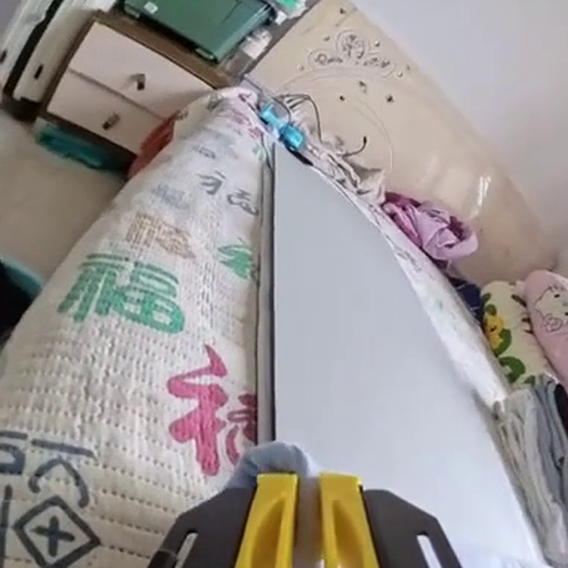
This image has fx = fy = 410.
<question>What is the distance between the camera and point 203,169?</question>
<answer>73.5 centimeters.</answer>
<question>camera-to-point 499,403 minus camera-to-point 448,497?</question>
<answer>47.4 centimeters.</answer>
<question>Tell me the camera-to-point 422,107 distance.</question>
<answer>207.2 centimeters.</answer>
